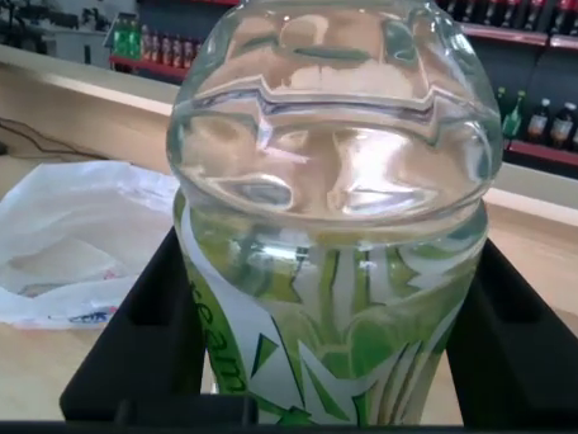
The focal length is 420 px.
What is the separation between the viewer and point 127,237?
533 millimetres

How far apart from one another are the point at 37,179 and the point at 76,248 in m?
0.09

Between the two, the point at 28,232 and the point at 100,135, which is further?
the point at 100,135

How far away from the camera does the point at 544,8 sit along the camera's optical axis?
5.286 ft

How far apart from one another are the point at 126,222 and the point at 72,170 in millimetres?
92

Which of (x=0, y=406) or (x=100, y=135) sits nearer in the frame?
(x=0, y=406)

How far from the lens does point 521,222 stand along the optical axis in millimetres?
511

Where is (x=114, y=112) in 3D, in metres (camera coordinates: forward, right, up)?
(0.801, -0.338, 0.203)

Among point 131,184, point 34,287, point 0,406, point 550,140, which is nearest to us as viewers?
point 0,406

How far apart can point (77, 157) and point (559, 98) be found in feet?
6.21

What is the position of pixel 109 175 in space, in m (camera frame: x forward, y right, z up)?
(0.529, -0.229, 0.053)

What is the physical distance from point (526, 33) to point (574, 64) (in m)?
0.26

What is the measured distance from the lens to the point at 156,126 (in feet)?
2.50

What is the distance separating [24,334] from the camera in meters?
0.38

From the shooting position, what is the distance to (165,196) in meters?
0.56

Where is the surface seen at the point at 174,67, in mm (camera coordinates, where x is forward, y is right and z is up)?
(2233, -620, 807)

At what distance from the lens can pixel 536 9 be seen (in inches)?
63.83

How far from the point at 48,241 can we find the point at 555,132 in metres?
1.89

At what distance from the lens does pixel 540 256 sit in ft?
1.69

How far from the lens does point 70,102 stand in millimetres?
855

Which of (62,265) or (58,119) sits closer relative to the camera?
(62,265)

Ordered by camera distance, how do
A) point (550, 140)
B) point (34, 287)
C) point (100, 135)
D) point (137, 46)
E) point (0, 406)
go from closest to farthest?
point (0, 406)
point (34, 287)
point (100, 135)
point (550, 140)
point (137, 46)

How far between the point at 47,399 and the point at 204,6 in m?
2.38
